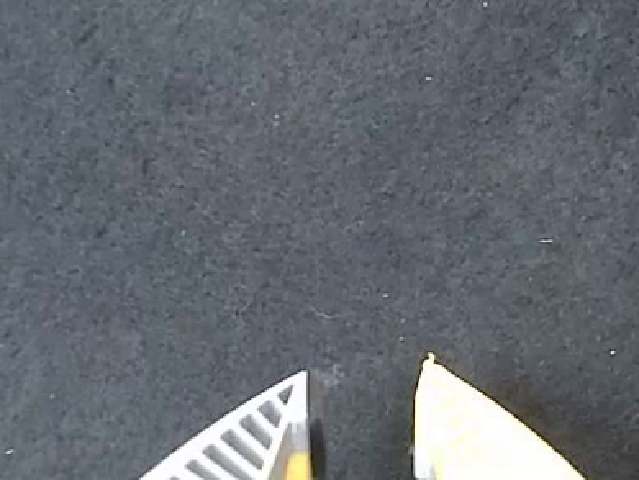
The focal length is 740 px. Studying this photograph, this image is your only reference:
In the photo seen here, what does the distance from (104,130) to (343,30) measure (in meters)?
0.06

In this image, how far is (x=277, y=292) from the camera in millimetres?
155

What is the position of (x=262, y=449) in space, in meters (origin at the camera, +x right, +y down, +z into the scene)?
(-0.008, 0.031, 0.109)

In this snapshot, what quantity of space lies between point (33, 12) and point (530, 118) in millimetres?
113

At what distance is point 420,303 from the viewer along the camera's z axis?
5.94 inches

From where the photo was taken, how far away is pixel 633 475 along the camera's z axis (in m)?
0.14

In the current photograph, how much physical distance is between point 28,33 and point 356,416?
111mm

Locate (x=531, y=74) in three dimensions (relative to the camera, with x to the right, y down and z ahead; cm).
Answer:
(4.5, -3.5, 15.9)

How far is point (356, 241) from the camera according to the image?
0.15 meters

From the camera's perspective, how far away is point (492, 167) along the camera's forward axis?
0.511 ft

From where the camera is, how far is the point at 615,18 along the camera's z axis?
160 millimetres

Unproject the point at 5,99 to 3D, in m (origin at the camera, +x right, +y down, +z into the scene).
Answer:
(-0.069, -0.031, 0.170)

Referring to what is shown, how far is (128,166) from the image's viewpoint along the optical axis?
0.538 feet

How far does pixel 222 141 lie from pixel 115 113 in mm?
24

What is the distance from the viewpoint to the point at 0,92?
0.560 ft

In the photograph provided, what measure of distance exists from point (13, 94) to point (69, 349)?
0.191 ft

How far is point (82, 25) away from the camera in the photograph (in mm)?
172

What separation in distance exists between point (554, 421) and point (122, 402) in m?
0.09
